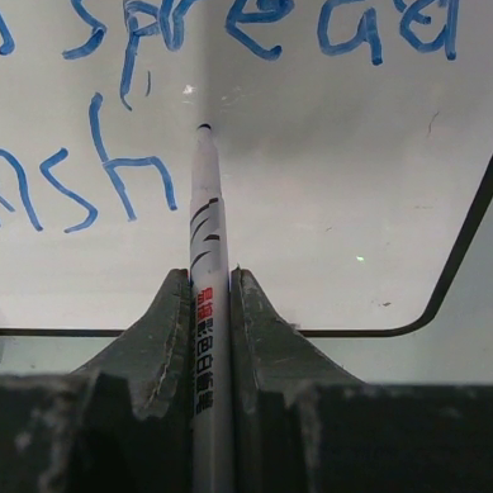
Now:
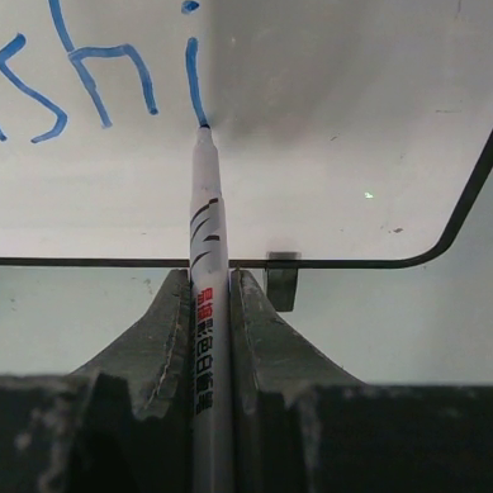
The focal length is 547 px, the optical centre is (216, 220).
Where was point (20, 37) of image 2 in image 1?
[64, 150]
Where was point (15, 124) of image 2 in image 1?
[52, 218]
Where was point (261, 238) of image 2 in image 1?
hidden
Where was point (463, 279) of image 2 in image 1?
[448, 345]
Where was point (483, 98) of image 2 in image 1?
[455, 197]
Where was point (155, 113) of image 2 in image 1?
[174, 209]
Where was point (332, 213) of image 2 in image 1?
[328, 290]
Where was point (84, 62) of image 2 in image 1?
[116, 170]
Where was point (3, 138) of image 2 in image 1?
[39, 229]
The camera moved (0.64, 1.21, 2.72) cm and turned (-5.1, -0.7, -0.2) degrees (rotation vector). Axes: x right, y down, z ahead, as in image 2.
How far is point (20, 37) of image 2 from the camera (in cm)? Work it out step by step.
In image 1: (64, 150)
Lens distortion: small
Corrected for the turn = (64, 150) rotated by (5.1, 0.7, 0.2) degrees = (69, 100)
Disparity in y = 100 - 37 = 63 px
Pixels from centre = 100 - 220 = -120 px
Depth = (focal length · move down - pixels from centre · move ahead) / disparity = (547 · 1.21 - (-120) · 2.72) / 63 = (661.87 - (-326.4)) / 63 = 988.27 / 63 = 15.7 cm
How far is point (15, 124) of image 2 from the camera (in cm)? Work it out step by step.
In image 1: (52, 218)
Lens distortion: small
Corrected for the turn = (52, 218) rotated by (5.1, 0.7, 0.2) degrees = (59, 169)
Disparity in y = 169 - 124 = 45 px
Pixels from centre = 169 - 220 = -51 px
Depth = (focal length · move down - pixels from centre · move ahead) / disparity = (547 · 1.21 - (-51) · 2.72) / 45 = (661.87 - (-138.72)) / 45 = 800.59 / 45 = 17.8 cm
